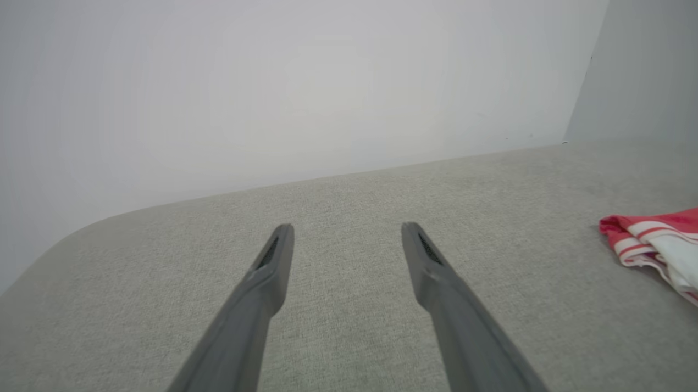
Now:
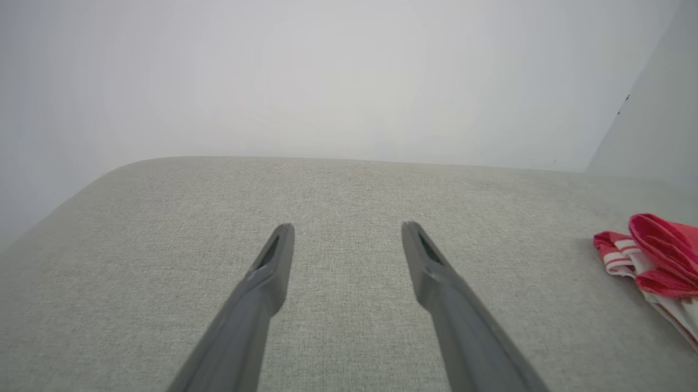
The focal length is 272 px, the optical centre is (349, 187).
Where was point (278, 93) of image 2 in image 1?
[227, 121]
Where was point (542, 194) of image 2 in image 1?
[529, 180]
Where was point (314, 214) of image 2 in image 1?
hidden
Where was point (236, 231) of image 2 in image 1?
[182, 304]
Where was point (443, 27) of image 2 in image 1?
[389, 20]
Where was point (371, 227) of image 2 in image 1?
[344, 264]
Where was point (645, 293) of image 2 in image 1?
[670, 282]
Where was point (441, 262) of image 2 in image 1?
on the gripper
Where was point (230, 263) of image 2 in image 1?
[174, 352]
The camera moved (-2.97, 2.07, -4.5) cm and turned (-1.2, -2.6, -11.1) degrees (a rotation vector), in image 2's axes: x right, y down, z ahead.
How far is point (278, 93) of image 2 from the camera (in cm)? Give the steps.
Match in image 1: (227, 121)
Lens distortion: small
Without the rotation = (227, 121) rotated by (1.2, 2.6, 11.1) degrees = (256, 95)
Parallax in x = 256 - 278 = -22 px
Pixels from centre = 256 - 349 = -93 px
Depth = (focal length × move right - pixels from centre × move ahead) / parallax = (272 × (-2.97) - (-93) × (-4.5)) / (-22) = (-807.84 - 418.5) / (-22) = -1226.34 / (-22) = 55.7 cm
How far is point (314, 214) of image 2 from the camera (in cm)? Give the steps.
Match in image 1: hidden, so can't triangulate
Estimated depth ≈ 30.5 cm
